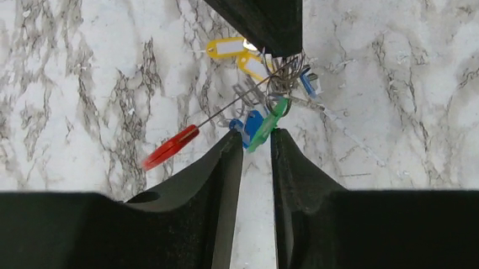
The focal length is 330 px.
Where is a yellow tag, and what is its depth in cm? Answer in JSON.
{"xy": [225, 48], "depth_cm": 37.3}
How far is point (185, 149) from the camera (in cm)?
37.9
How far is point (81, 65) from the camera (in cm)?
41.1
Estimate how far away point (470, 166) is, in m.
0.33
